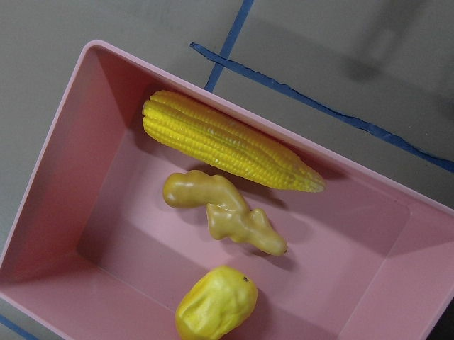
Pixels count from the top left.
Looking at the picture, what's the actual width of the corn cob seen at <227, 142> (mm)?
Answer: 45 millimeters, roughly.
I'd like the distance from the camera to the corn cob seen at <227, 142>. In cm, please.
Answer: Its depth is about 30.0 centimeters.
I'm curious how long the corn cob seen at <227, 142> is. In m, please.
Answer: I make the corn cob seen at <227, 142> about 0.185 meters.
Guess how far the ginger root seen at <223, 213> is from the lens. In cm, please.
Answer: 32.3 centimeters from the camera.
